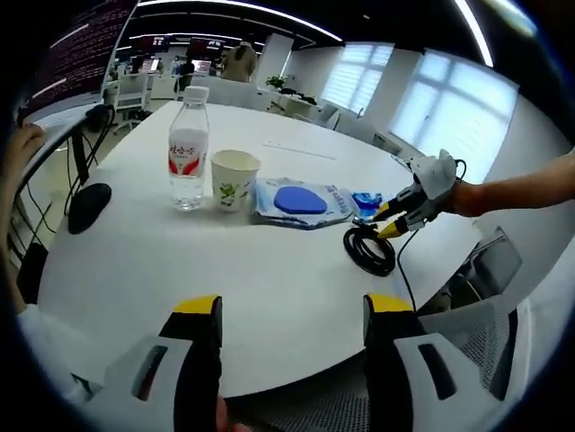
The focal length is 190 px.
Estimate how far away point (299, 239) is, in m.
0.292
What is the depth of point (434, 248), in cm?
43.3
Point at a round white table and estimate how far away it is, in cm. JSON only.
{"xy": [251, 262], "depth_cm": 23.0}
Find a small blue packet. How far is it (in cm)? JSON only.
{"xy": [365, 202], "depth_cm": 42.8}
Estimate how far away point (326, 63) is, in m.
3.692
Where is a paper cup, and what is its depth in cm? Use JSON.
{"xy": [234, 178], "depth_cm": 24.0}
